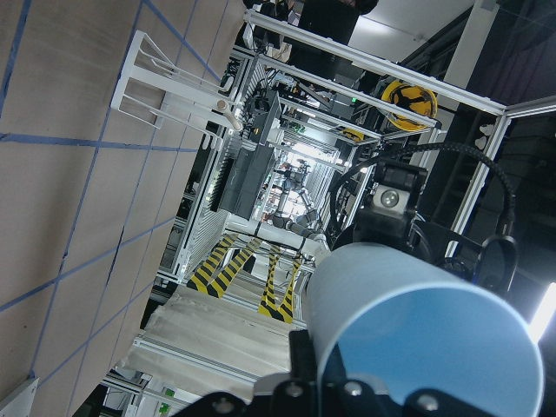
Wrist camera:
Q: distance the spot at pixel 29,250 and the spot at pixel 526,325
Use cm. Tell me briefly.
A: About 60.9 centimeters.
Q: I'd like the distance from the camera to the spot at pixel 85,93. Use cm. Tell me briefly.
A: 56.1 centimeters from the camera.
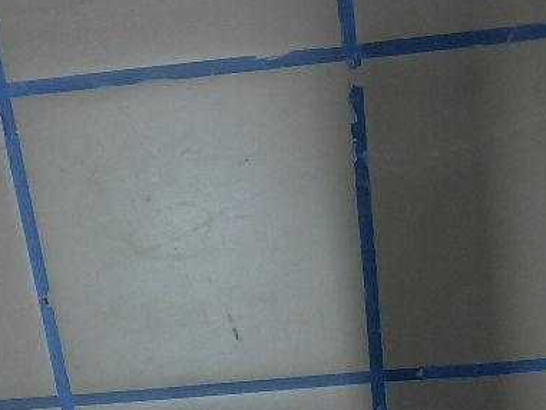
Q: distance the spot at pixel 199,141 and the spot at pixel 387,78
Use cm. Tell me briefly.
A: About 13.4 centimeters.
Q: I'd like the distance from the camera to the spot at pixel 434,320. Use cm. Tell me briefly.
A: 48.6 centimeters from the camera.
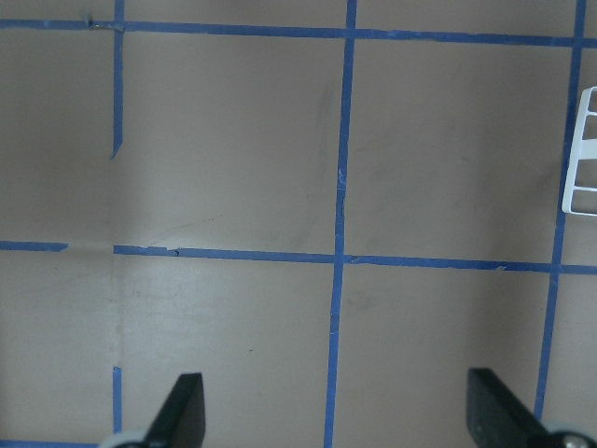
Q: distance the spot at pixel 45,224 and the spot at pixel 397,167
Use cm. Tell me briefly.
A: About 39.2 centimeters.
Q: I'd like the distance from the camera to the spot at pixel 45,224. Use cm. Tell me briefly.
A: 48.0 centimeters from the camera.
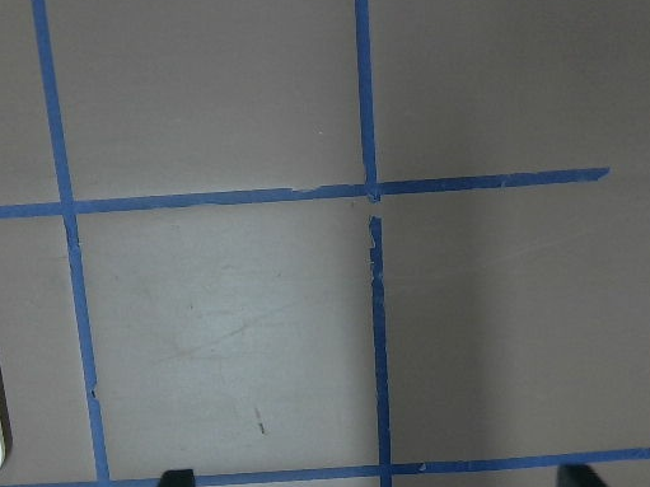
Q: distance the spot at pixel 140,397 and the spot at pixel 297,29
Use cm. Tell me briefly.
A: About 32.0 centimeters.
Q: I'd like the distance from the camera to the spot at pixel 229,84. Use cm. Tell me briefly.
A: 45.4 centimeters from the camera.
